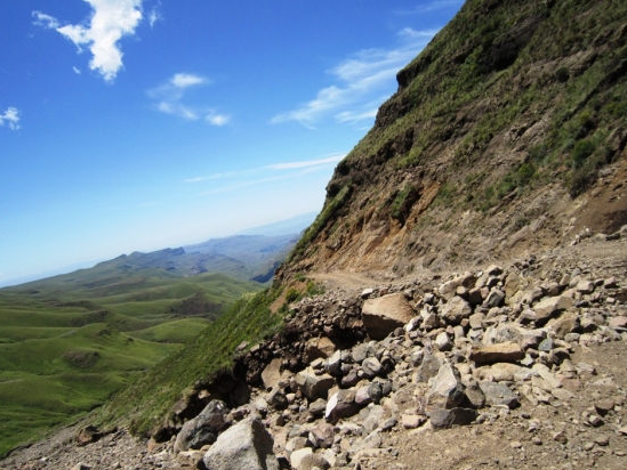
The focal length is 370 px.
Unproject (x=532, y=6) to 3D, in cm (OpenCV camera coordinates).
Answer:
(2320, -2420, 3941)

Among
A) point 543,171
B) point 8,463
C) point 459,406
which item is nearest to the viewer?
point 459,406

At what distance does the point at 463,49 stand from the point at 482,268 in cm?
3628

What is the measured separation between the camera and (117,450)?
2981cm

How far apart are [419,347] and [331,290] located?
1284 centimetres

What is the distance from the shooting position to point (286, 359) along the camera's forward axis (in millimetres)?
24019

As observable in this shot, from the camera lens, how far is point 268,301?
125 ft

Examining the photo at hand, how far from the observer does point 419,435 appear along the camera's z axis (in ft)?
31.4

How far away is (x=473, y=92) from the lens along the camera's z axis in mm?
38771

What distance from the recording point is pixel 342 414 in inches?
532

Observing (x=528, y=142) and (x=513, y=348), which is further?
(x=528, y=142)

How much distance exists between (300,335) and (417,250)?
11.7 meters

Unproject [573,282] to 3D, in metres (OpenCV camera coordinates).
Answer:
(9.05, 1.65, 12.85)

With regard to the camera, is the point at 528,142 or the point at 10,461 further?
the point at 10,461

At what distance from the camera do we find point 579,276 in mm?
12946

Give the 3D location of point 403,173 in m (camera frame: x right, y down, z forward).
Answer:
(9.51, -6.42, 39.11)

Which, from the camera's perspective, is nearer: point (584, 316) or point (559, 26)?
point (584, 316)

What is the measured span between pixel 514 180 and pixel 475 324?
15.3 metres

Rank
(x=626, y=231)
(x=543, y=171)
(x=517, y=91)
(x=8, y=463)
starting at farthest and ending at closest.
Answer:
1. (x=8, y=463)
2. (x=517, y=91)
3. (x=543, y=171)
4. (x=626, y=231)

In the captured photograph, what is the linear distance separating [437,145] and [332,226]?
15.1 m

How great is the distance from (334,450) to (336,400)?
297cm

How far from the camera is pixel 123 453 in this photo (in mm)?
27790

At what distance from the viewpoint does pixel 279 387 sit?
19255 mm
